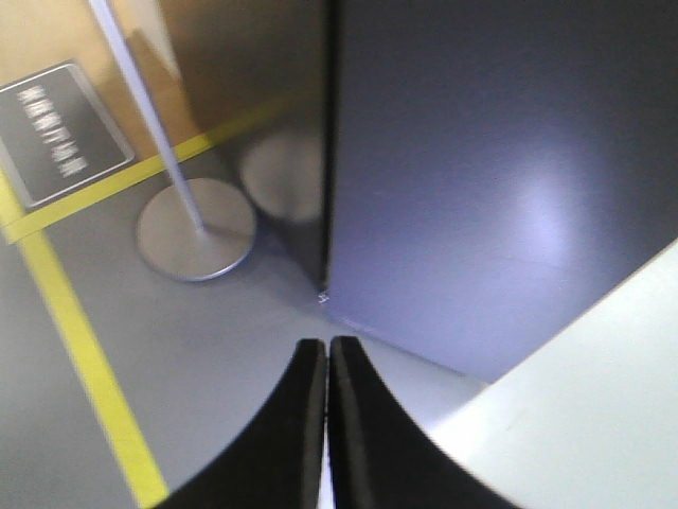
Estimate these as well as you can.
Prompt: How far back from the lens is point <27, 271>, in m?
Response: It's about 1.201 m away.

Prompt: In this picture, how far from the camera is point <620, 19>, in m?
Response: Approximately 0.350 m.

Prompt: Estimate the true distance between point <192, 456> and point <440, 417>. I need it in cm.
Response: It's about 50.1 cm.

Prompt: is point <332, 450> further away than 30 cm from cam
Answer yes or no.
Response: no

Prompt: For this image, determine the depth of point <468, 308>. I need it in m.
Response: Point <468, 308> sits about 0.792 m away.

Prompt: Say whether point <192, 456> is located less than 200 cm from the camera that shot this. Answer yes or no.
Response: yes

